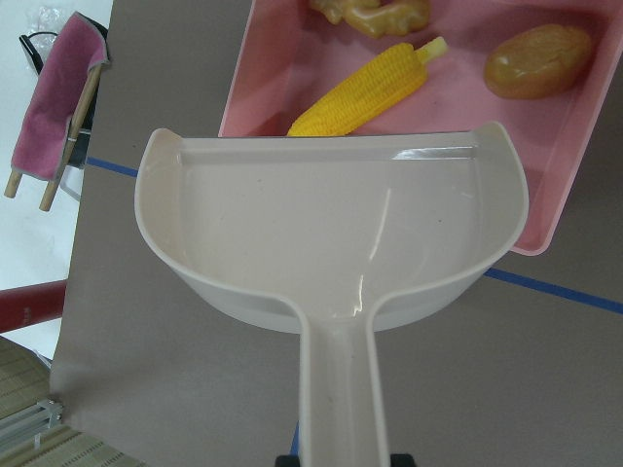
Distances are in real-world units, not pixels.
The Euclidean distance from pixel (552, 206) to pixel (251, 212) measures 11 inches.
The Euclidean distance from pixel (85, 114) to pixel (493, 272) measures 25 inches.
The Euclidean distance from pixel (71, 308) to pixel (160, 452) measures 10 inches.
